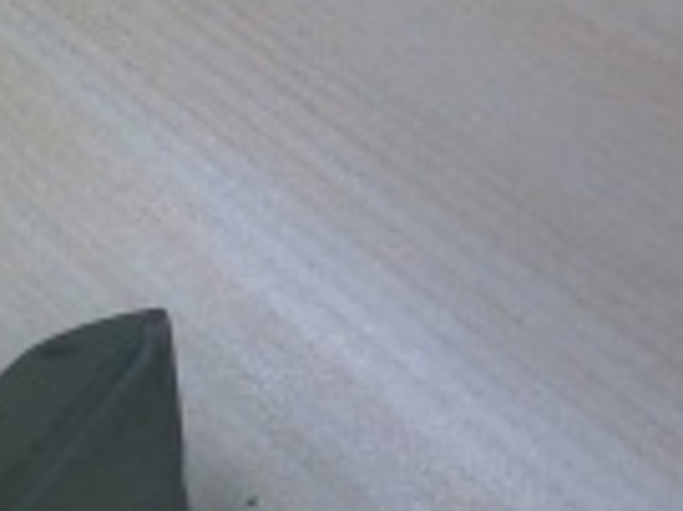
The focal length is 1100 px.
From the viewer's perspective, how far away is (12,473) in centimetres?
7.1

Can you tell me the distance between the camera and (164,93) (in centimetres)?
13.5

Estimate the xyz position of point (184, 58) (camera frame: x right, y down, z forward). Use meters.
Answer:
(-0.018, -0.023, 0.137)

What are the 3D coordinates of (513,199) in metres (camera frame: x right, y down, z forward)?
(0.019, -0.006, 0.120)

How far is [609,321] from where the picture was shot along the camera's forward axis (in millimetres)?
111

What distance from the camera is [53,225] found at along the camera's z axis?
0.13m

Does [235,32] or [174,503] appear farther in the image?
[235,32]

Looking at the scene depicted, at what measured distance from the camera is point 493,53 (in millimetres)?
131

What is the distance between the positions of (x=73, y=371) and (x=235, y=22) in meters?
0.07

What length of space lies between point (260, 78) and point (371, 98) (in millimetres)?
14

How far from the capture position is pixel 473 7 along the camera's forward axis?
135 millimetres

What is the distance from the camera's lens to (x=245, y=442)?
0.363 ft

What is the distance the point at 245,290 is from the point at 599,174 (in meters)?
0.04

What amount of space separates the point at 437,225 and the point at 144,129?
3.7cm

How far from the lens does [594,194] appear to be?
119 mm

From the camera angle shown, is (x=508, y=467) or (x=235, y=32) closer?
(x=508, y=467)

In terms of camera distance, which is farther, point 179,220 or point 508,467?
point 179,220

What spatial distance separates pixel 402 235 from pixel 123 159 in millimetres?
34

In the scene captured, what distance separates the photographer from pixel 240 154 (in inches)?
5.07

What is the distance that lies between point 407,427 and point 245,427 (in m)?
0.02

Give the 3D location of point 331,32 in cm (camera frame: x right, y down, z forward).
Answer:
(-0.1, -2.7, 13.6)
